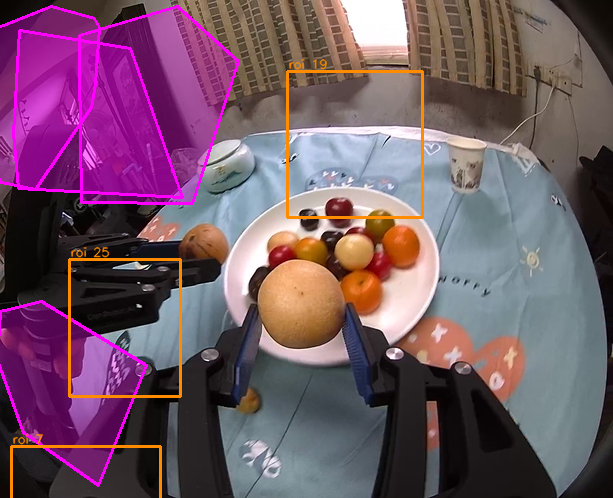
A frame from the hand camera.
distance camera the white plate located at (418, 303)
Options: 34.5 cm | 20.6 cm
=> 20.6 cm
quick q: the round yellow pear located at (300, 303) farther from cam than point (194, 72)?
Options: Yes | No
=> No
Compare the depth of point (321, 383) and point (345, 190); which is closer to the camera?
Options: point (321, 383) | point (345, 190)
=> point (321, 383)
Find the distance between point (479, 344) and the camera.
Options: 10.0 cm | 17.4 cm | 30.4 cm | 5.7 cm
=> 17.4 cm
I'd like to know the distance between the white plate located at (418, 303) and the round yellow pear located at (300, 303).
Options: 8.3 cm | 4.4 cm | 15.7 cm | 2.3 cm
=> 15.7 cm
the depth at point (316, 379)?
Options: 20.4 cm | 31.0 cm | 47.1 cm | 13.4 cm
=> 20.4 cm
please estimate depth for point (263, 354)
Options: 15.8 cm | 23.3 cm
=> 23.3 cm
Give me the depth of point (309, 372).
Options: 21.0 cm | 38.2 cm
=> 21.0 cm
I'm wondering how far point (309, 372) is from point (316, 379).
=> 1.0 cm
